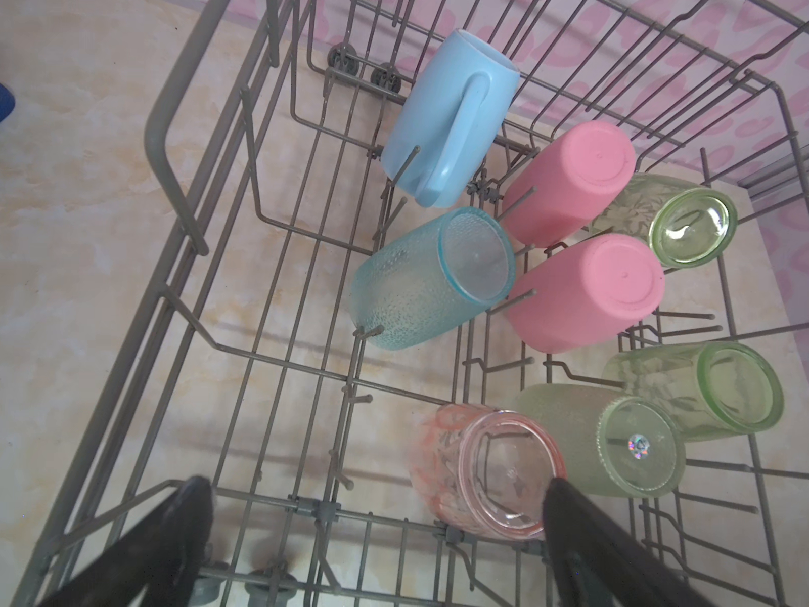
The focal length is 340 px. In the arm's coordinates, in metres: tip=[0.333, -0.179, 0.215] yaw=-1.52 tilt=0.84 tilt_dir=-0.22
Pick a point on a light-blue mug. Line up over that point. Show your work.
Light-blue mug: at (458, 102)
Where the gripper would land: (299, 455)
Gap right in the picture: about 0.083 m
Gap up in the picture: about 0.221 m
Picture right, in the arm's axes = (cos(yaw), sin(yaw)) = (cos(-1.52), sin(-1.52)) = (0.051, -0.999)
Picture up, in the arm's axes = (-sin(yaw), cos(yaw)) = (0.999, 0.051)
Move = gap right * picture right + gap up * picture up = 0.083 * (0.051, -0.999) + 0.221 * (0.999, 0.051) = (0.225, -0.072) m
Goal = tip + move = (0.333, -0.179) + (0.225, -0.072) = (0.558, -0.251) m
Distance to move = sqrt(0.225^2 + (-0.072)^2) = 0.236 m
Lined up already (within 0.02 m)? 0.236 >= 0.02, so no
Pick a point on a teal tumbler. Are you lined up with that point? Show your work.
Teal tumbler: at (442, 272)
Where the gripper would land: (299, 455)
Gap right in the picture: about 0.059 m
Gap up in the picture: about 0.095 m
Picture right, in the arm's axes = (cos(yaw), sin(yaw)) = (cos(-1.52), sin(-1.52)) = (0.051, -0.999)
Picture up, in the arm's axes = (-sin(yaw), cos(yaw)) = (0.999, 0.051)
Move = gap right * picture right + gap up * picture up = 0.059 * (0.051, -0.999) + 0.095 * (0.999, 0.051) = (0.098, -0.054) m
Goal = tip + move = (0.333, -0.179) + (0.098, -0.054) = (0.431, -0.233) m
Distance to move = sqrt(0.098^2 + (-0.054)^2) = 0.112 m
Lined up (within 0.02 m)? 0.112 >= 0.02, so no
